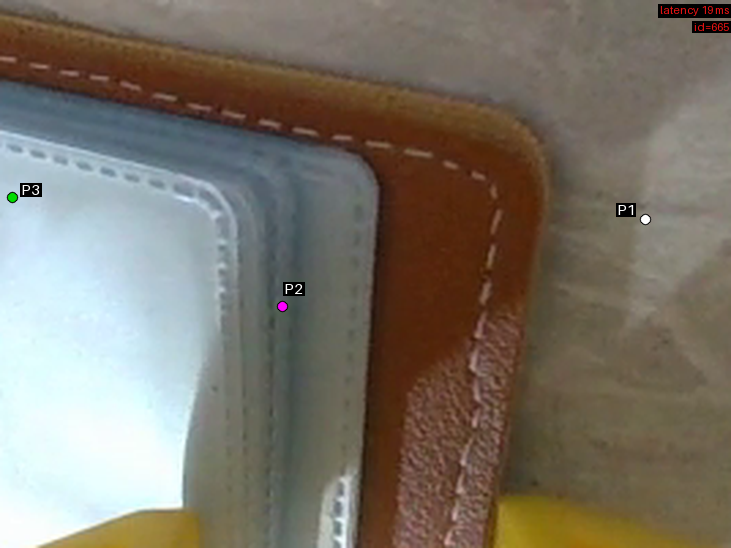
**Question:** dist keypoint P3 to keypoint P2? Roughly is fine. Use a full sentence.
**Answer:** Keypoint P3 and keypoint P2 sit about 0.02 m from each other.

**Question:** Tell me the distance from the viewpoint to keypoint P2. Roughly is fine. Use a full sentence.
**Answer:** The estimated depth of keypoint P2 from the camera is 0.08 m.

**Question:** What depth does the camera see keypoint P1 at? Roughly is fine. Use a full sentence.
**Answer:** The camera sees keypoint P1 at a depth of 0.08 m.

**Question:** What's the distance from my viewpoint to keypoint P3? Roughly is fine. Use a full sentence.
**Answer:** Measured from the camera, keypoint P3 is 0.08 m away.

